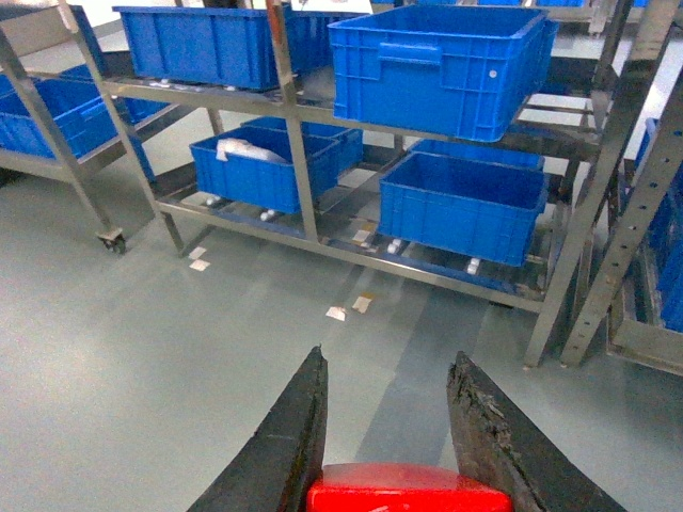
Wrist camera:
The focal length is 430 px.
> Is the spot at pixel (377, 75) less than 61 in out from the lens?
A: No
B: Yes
B
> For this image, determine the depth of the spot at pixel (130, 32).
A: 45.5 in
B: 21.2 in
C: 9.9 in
A
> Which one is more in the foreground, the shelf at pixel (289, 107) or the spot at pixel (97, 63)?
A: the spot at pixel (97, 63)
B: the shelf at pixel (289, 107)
B
